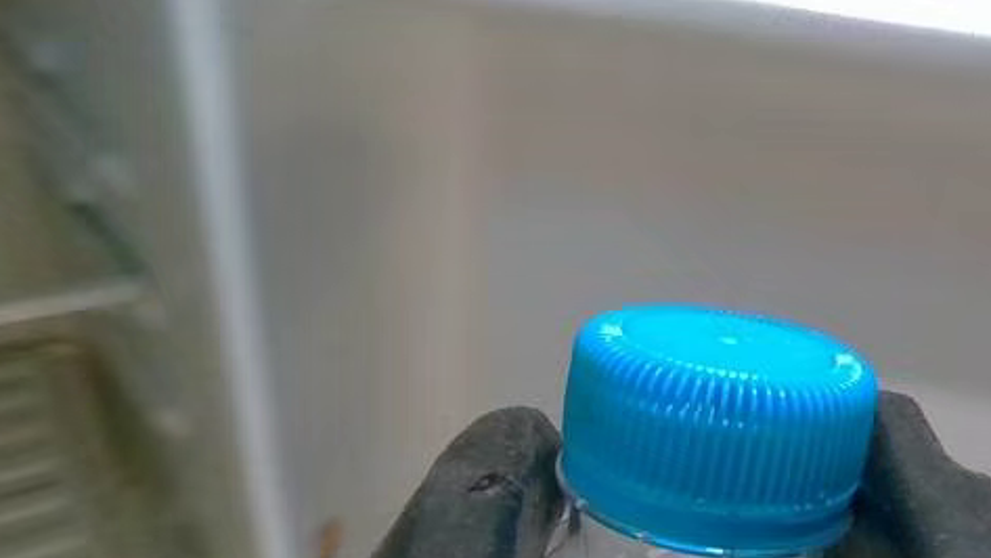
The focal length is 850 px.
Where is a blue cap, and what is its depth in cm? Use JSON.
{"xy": [721, 431], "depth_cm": 7.2}
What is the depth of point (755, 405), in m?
0.071
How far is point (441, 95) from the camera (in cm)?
19.1
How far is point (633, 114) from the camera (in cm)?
20.4
